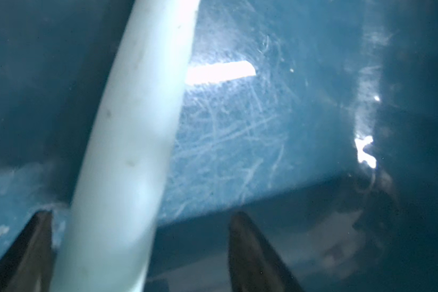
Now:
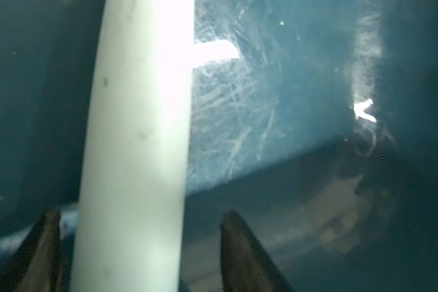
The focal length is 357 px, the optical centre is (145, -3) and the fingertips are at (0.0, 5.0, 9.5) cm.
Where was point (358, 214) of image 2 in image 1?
[356, 244]
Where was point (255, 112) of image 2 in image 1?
[267, 146]
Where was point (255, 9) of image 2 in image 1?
[269, 58]
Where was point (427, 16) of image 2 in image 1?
[423, 71]
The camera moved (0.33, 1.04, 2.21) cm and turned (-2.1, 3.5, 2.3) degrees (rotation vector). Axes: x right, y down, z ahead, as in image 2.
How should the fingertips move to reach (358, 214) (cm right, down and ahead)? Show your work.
Same point in image 1: (356, 244)
Lens distortion: small
Without the rotation = (356, 244) rotated by (2.1, -3.5, -2.3) degrees = (332, 210)
Disparity in x = 332 - 358 = -26 px
Pixels from centre = 332 - 145 = 187 px
Depth = (focal length × move right - pixels from centre × move ahead) / disparity = (357 × 0.33 - 187 × 2.21) / (-26) = (117.81 - 413.27) / (-26) = -295.46 / (-26) = 11.4 cm
Right of the camera ≈ 6.9 cm
Down from the camera ≈ 6.6 cm
From the fingertips = (right, down, depth) - fingertips = (6.9, 6.6, 11.4) - (0.0, 5.0, 9.5) = (6.9, 1.6, 1.9) cm
Between the fingers? no
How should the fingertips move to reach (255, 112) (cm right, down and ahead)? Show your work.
Same point in image 1: (267, 146)
Lens distortion: small, but non-square pixels can throw off triangulation
Depth by eye ≈ 11.7 cm
Right of the camera ≈ 3.6 cm
Down from the camera ≈ 3.5 cm
From the fingertips = (right, down, depth) - fingertips = (3.6, 3.5, 11.7) - (0.0, 5.0, 9.5) = (3.6, -1.5, 2.2) cm
Between the fingers? no
